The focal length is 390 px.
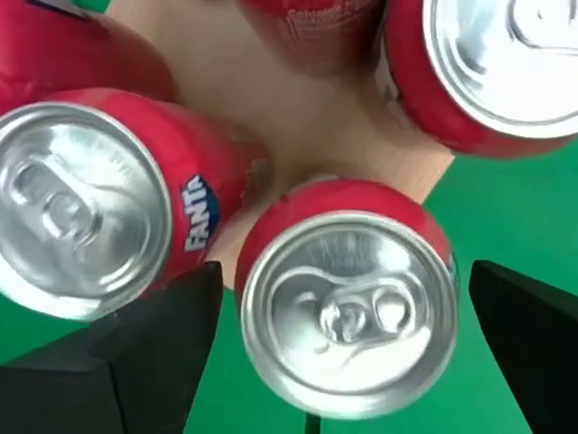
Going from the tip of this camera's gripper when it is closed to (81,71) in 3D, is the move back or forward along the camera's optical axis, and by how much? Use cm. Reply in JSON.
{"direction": "forward", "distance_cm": 2.0}

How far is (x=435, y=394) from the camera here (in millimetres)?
275

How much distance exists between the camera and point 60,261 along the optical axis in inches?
4.06

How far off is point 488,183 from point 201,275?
0.215 m

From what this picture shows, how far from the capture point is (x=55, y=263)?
0.339 feet

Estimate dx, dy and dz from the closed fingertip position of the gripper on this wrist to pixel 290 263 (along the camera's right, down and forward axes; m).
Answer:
(-0.018, -0.008, -0.024)

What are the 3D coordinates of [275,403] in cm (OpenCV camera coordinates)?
(-1.0, 13.7, 28.9)

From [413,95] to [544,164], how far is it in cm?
19.4

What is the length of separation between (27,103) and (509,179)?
9.87 inches

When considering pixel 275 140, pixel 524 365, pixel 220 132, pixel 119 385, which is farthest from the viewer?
pixel 275 140

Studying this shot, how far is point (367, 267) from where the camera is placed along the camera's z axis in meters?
0.082

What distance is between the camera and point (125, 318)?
73mm

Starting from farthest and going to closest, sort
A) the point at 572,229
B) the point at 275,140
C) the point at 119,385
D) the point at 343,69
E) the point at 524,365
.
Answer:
the point at 572,229 → the point at 275,140 → the point at 343,69 → the point at 524,365 → the point at 119,385

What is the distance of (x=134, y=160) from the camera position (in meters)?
0.096

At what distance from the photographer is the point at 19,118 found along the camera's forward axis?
97 millimetres

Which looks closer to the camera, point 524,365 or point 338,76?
point 524,365

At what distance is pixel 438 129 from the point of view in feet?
0.321

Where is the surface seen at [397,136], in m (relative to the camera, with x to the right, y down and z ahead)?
(0.058, -0.042, 0.203)

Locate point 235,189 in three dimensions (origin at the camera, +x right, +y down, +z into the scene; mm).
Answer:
(-17, -9, 128)

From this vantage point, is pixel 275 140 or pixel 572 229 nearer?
pixel 275 140

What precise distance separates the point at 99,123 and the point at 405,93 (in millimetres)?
75

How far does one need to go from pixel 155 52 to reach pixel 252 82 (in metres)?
0.049

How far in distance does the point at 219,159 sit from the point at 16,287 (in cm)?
6.2

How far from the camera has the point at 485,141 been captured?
9.3 centimetres

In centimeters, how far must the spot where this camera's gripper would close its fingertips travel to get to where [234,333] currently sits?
19.4

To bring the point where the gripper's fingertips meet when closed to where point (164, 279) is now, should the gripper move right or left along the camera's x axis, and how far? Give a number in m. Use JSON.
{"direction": "left", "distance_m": 0.051}

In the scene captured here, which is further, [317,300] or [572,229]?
[572,229]
